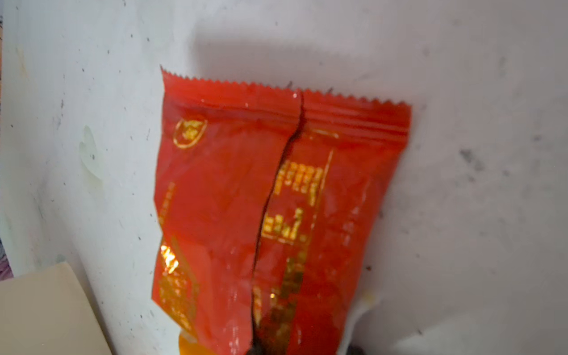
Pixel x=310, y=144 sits 8.0 cm from the camera.
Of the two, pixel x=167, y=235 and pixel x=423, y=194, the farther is pixel x=167, y=235.
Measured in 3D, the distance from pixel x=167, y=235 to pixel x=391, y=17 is 9.2 cm.
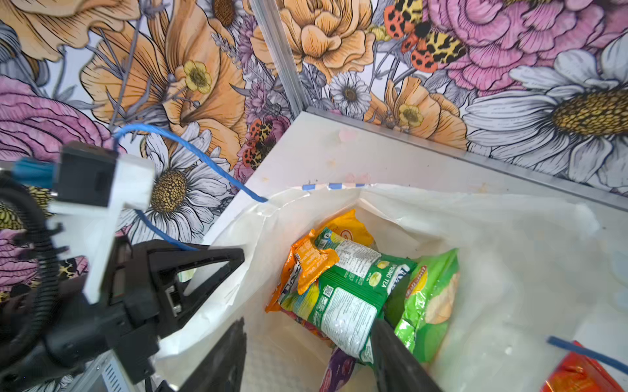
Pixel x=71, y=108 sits 35.7 cm from the camera.
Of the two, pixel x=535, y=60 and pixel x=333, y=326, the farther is pixel x=535, y=60.
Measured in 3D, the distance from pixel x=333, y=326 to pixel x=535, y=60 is 45.5 cm.
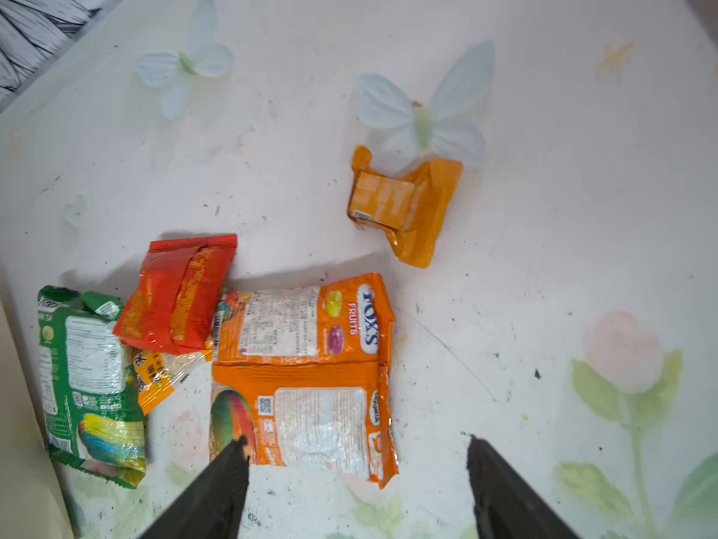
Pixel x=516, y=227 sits 20.7 cm from the camera.
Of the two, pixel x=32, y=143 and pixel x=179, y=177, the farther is pixel x=32, y=143.
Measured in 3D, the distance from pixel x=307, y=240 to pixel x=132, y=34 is 29.3 cm.
